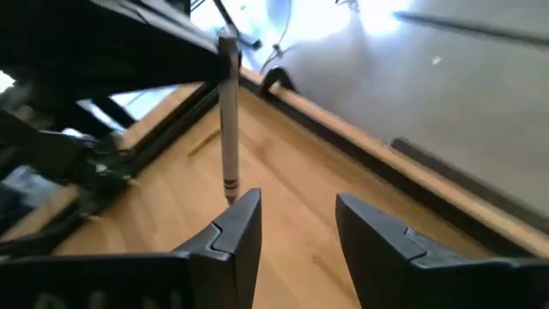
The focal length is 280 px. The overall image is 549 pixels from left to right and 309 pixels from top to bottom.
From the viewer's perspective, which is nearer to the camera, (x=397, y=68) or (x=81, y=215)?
(x=81, y=215)

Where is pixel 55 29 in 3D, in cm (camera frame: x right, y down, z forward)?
(-8.6, -4.8, 10.5)

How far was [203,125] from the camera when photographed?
606 millimetres

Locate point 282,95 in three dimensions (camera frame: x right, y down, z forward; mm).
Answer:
(6, -113, 537)

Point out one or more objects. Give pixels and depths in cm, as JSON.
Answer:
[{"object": "grey crayon", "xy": [228, 120], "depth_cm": 12.9}]

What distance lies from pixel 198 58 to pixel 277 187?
33.8cm

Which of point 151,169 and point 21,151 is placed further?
point 151,169

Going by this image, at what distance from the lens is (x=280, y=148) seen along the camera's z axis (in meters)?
0.48

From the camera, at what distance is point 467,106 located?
52.03 inches

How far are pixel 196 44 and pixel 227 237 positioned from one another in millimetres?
82

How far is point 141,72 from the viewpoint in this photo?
119 mm

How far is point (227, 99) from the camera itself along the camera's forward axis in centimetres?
12.5

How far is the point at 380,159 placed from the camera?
15.07 inches

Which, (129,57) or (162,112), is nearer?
(129,57)

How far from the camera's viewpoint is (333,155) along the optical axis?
0.43 meters

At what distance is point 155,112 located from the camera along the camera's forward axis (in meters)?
0.70

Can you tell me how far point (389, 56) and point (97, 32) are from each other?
72.57 inches

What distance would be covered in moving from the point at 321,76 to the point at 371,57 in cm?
33.4
